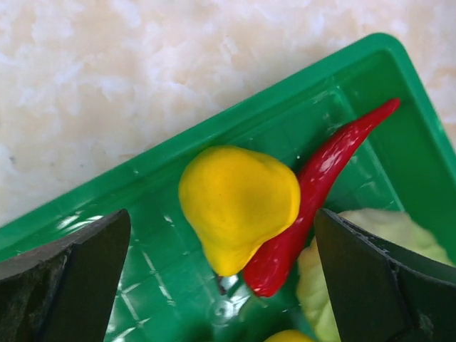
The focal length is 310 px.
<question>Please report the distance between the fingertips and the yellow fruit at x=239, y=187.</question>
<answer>Approximately 23 mm</answer>
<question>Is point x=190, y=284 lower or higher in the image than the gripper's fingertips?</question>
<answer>Lower</answer>
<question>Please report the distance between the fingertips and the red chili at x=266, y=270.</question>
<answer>Approximately 77 mm</answer>
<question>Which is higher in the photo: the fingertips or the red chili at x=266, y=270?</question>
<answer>The fingertips</answer>
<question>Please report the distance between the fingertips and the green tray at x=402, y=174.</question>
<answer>Approximately 166 mm</answer>
